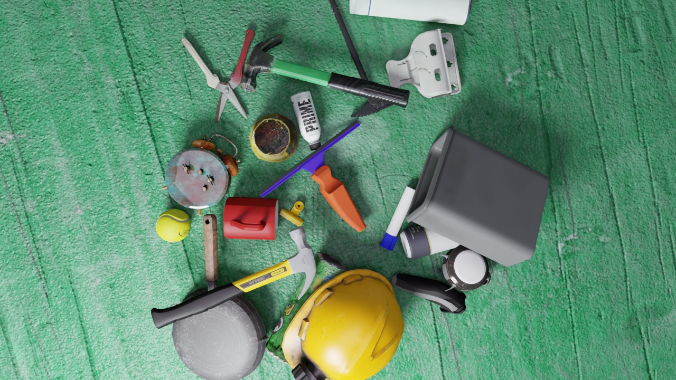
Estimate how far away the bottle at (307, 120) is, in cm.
96.5
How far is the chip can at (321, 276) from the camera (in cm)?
97.4
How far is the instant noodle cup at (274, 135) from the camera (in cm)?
93.1
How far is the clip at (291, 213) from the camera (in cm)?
98.9
